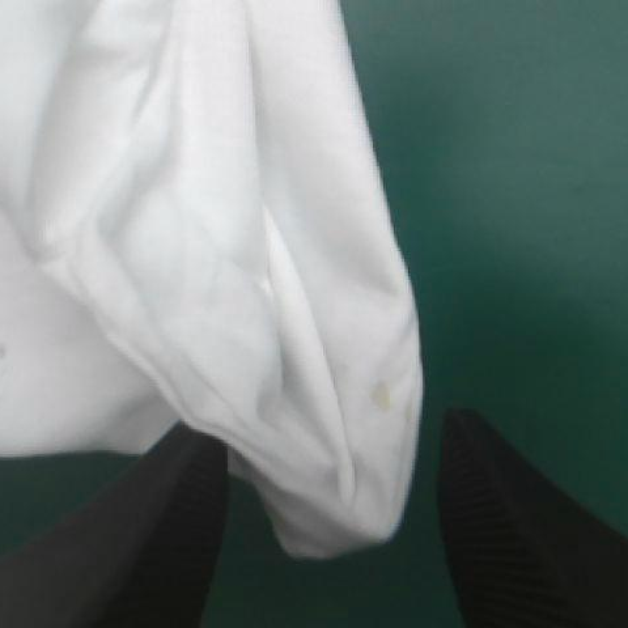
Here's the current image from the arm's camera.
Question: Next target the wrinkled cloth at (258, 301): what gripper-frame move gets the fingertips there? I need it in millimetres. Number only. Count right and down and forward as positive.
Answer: (-14, -26, 13)

